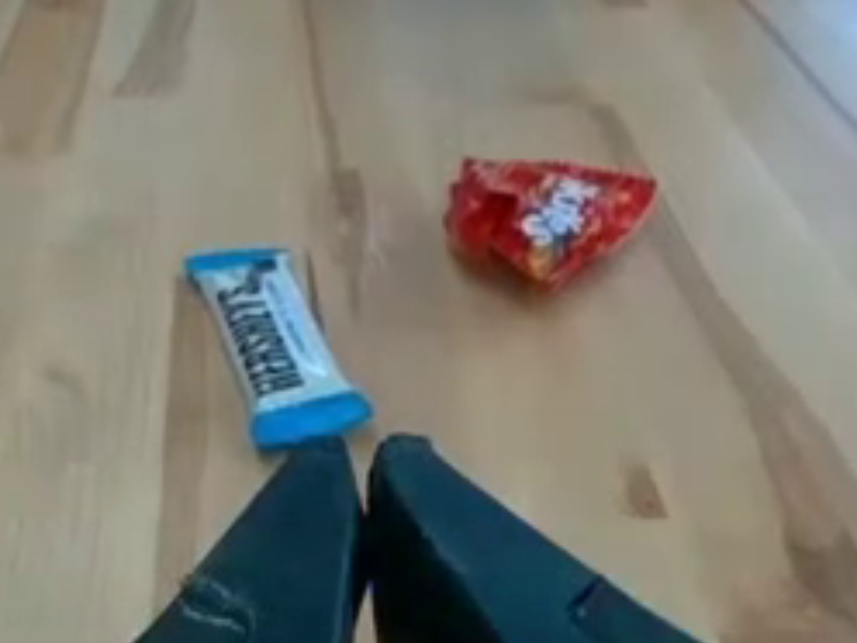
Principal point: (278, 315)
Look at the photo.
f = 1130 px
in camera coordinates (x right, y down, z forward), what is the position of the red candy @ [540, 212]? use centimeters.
9.1, -3.4, 37.1
